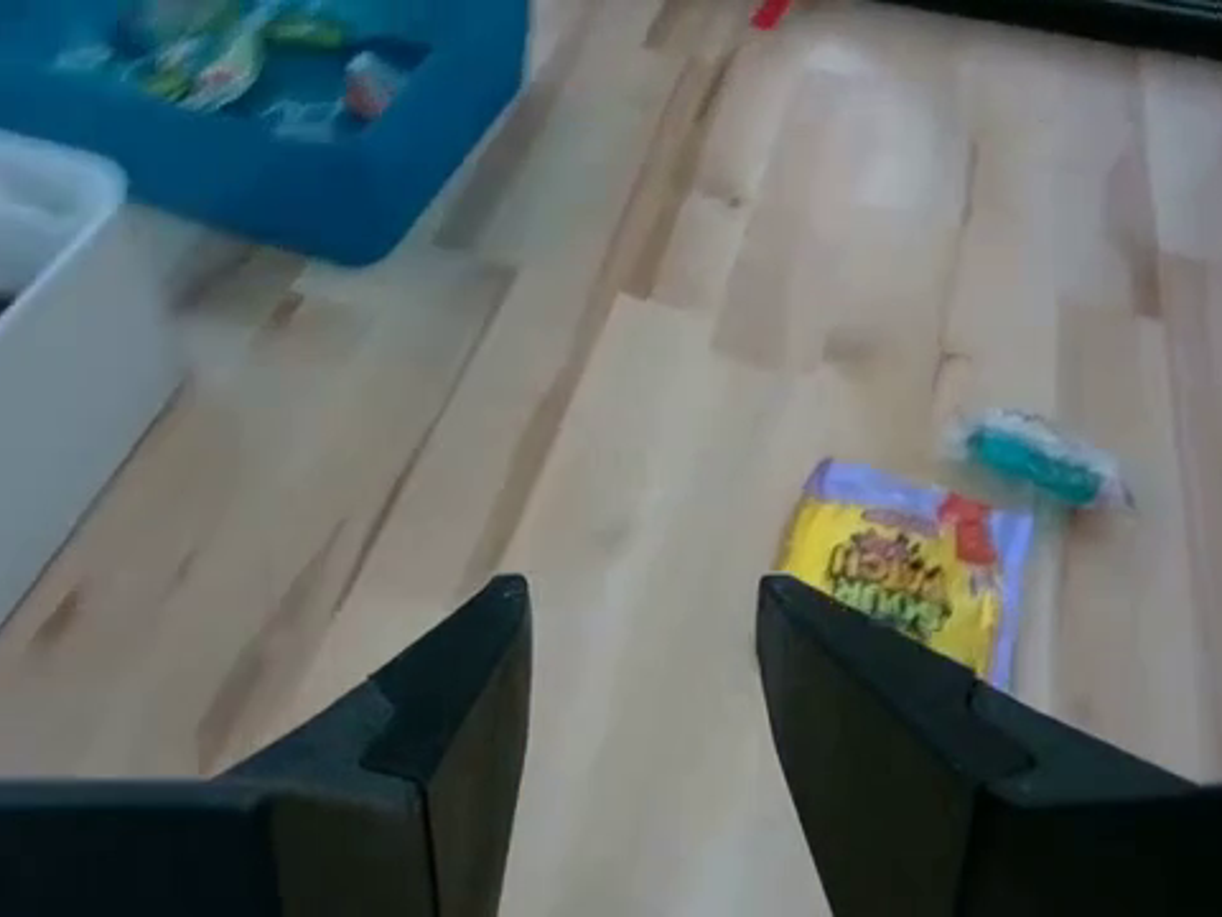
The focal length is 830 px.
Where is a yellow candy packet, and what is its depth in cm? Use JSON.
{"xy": [912, 551], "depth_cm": 26.8}
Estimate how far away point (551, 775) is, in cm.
24.0
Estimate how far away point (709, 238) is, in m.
0.368
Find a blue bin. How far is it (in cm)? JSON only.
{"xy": [324, 199], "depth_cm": 32.2}
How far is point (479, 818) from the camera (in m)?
0.074
